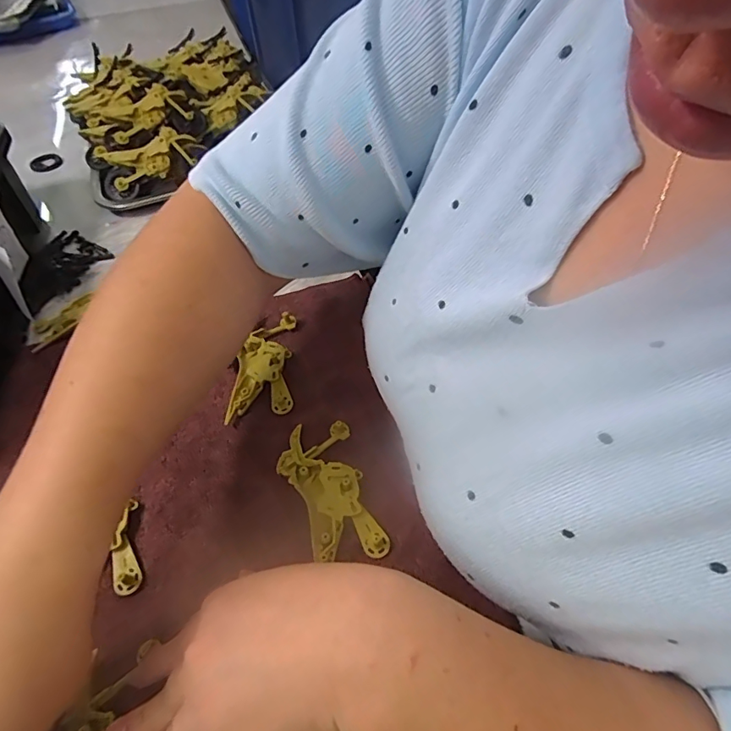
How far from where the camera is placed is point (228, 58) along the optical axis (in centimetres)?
65.9

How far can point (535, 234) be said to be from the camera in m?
0.20

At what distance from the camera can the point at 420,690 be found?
0.562ft

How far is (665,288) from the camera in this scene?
0.16 m

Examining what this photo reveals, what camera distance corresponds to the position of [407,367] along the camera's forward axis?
0.884 ft

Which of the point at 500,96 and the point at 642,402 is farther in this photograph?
the point at 500,96

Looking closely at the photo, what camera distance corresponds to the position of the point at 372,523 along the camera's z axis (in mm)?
302

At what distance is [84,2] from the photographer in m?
1.18

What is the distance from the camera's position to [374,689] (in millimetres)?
173

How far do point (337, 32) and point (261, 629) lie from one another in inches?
11.33

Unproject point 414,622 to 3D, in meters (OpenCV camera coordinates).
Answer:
(0.019, 0.097, 0.181)

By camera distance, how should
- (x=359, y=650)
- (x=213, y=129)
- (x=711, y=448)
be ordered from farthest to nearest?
(x=213, y=129) > (x=359, y=650) > (x=711, y=448)

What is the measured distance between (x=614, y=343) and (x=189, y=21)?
4.321ft

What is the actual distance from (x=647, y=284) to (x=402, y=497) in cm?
20.6

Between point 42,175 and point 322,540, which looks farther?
point 42,175

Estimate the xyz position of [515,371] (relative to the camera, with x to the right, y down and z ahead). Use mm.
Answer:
(65, 3, 205)

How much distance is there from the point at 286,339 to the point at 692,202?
0.31 metres

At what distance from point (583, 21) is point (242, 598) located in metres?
0.27

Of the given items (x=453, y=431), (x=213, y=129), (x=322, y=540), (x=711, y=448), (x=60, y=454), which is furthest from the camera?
(x=213, y=129)

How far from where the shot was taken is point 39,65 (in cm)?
92.2

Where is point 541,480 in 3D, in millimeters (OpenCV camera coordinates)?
(71, 47, 195)

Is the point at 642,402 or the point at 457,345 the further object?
the point at 457,345

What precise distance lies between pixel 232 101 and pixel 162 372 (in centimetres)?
51.6
